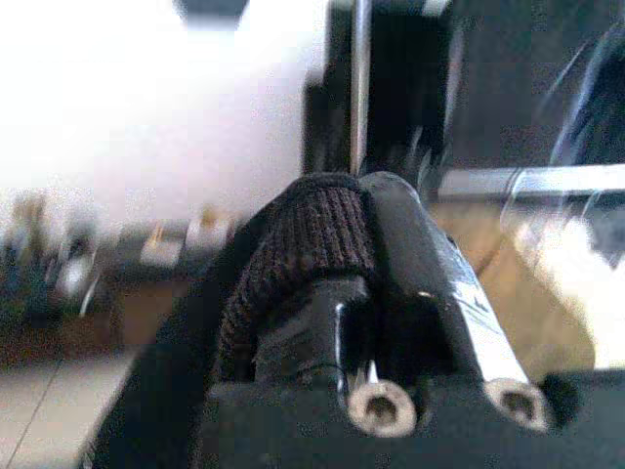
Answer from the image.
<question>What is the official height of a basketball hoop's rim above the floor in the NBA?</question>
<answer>The rim stands 10 feet, or about 3.05 metres, above the floor.</answer>
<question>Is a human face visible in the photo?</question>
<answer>No, none is visible.</answer>
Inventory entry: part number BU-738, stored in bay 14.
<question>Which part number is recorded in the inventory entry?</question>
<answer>The recorded part number is BU-738.</answer>
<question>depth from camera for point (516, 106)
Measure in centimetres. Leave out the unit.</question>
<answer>85</answer>
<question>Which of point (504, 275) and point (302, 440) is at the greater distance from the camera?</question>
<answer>point (504, 275)</answer>
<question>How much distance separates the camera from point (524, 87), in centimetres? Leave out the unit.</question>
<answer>84</answer>
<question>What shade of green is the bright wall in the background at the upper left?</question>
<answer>It is white, not green.</answer>
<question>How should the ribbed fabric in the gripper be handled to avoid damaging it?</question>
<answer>It should be held with a gentle, even grip and moved slowly so that the knit does not snag or stretch.</answer>
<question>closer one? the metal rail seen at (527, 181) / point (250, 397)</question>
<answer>point (250, 397)</answer>
